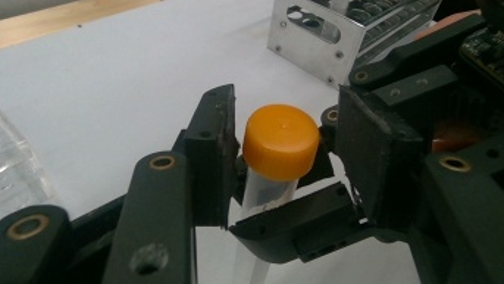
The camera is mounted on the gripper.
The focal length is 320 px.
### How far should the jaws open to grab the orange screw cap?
0.8 inches

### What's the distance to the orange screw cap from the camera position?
3.6 inches

